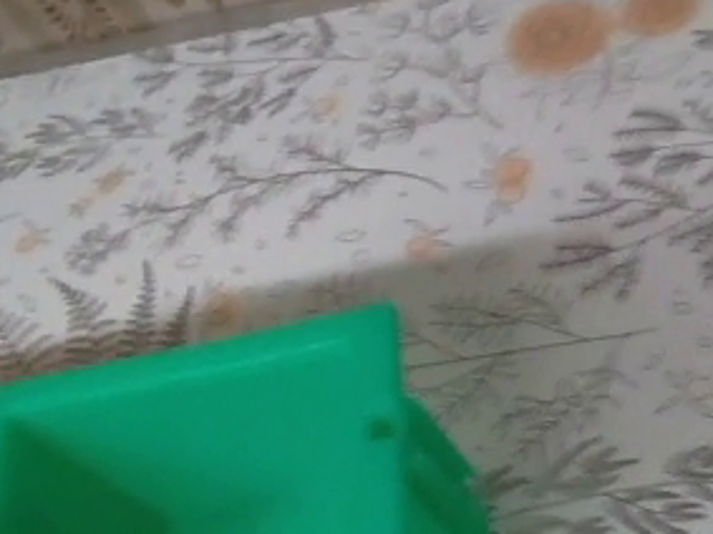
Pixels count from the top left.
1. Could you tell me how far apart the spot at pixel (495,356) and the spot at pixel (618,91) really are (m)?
A string stretched from the spot at pixel (495,356) to the spot at pixel (618,91) would measure 0.114 metres.
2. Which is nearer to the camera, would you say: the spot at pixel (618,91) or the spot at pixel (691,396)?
In the comparison between the spot at pixel (618,91) and the spot at pixel (691,396), the closer to the camera is the spot at pixel (691,396).
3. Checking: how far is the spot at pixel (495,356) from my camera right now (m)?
Along the camera's viewing axis, the spot at pixel (495,356) is 0.318 metres out.
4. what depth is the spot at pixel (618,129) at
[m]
The z-distance from the camera to the spot at pixel (618,129) is 0.350 metres.
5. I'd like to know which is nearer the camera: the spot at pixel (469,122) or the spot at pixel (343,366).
Measured from the camera, the closer of the spot at pixel (469,122) and the spot at pixel (343,366) is the spot at pixel (343,366).
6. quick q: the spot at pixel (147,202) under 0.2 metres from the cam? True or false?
false
